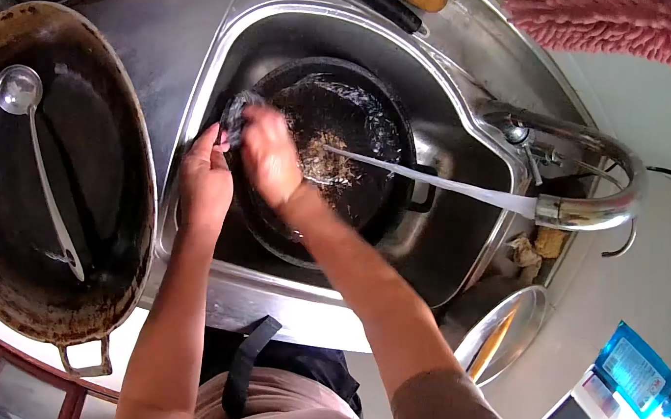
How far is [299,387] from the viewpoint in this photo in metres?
0.40

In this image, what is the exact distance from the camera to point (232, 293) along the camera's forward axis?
1.311 feet

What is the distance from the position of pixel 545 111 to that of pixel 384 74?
0.32 metres

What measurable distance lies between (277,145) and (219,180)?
0.10 metres

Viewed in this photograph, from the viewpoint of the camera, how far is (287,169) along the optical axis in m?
0.41

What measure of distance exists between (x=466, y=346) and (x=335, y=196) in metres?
0.38

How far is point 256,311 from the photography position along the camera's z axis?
416 mm

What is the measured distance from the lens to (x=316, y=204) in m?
0.41

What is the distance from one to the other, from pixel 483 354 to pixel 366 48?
24.33 inches

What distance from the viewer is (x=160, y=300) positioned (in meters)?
0.27

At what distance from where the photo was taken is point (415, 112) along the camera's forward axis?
58.8 centimetres

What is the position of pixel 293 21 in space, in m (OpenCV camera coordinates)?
(-0.064, -0.331, 0.450)

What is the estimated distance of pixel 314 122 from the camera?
0.52 meters

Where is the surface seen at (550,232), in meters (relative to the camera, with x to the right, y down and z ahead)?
(0.448, 0.039, 0.506)

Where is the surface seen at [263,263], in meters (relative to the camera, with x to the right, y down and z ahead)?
(-0.162, 0.122, 0.664)

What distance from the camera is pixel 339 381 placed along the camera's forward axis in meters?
0.48

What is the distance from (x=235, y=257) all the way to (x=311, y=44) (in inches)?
18.74
